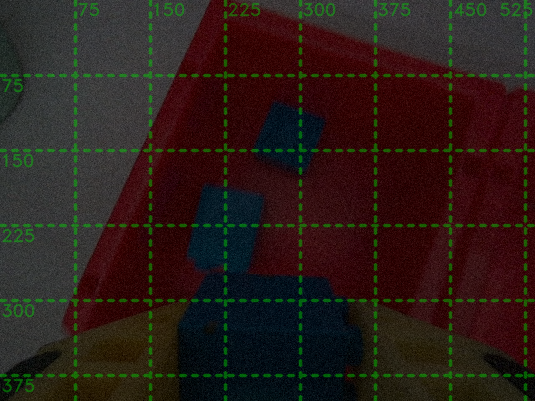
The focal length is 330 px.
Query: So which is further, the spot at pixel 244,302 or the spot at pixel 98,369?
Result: That would be the spot at pixel 244,302.
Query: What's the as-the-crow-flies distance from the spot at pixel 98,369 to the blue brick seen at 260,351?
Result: That's roughly 1.3 in.
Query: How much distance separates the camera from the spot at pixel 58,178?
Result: Maybe 8.2 in.
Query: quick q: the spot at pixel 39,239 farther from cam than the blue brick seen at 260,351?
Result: Yes.
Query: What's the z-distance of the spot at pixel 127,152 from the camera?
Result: Somewhere near 8.2 in.
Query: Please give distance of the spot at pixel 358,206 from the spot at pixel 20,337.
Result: 8.5 in
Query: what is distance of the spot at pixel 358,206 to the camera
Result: Depth: 7.5 in.
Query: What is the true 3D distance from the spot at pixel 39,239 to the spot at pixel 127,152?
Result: About 3.0 in, straight-line.
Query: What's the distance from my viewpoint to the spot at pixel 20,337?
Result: Roughly 7.6 in.
